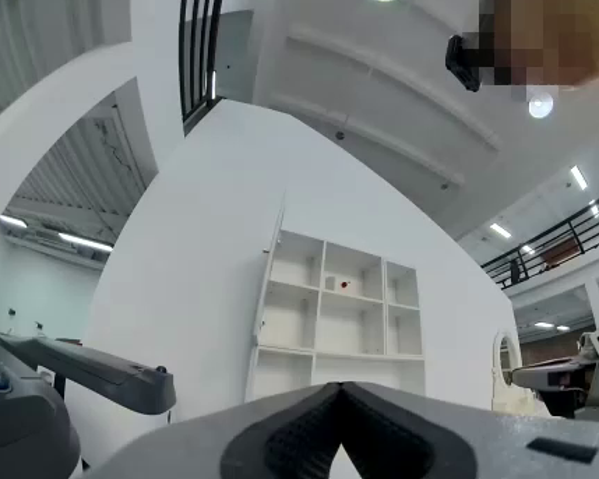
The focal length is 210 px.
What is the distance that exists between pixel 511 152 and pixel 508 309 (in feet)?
16.381

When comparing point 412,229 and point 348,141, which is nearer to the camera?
point 412,229

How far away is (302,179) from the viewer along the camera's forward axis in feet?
6.163

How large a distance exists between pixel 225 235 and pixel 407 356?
1374mm

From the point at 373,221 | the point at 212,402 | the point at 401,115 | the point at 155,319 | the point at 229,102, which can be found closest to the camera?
the point at 212,402

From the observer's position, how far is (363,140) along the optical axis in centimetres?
495.5

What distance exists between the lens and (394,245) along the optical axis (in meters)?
1.735

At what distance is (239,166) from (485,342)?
283.0 cm

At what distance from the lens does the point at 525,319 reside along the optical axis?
10.077ft

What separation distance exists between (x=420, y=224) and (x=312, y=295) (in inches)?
61.55

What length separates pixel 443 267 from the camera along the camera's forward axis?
176.8 centimetres

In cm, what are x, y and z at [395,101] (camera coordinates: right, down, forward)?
(202.3, -323.2, 418.6)

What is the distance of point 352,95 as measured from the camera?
431.0 centimetres

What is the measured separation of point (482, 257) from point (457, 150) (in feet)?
13.038

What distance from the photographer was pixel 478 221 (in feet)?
16.618

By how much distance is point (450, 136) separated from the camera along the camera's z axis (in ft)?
14.457

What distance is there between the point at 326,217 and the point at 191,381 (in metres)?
1.438

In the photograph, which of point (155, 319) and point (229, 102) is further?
point (229, 102)

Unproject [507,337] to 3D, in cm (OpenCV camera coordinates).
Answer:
(234.1, 102.5, 151.2)

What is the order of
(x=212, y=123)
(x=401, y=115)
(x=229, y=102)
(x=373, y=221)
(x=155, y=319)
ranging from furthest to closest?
(x=401, y=115) → (x=229, y=102) → (x=212, y=123) → (x=373, y=221) → (x=155, y=319)

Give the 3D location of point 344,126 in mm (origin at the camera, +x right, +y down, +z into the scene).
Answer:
(963, -2687, 4734)

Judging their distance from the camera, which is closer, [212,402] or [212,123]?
[212,402]

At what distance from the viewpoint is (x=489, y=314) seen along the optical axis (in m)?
1.612
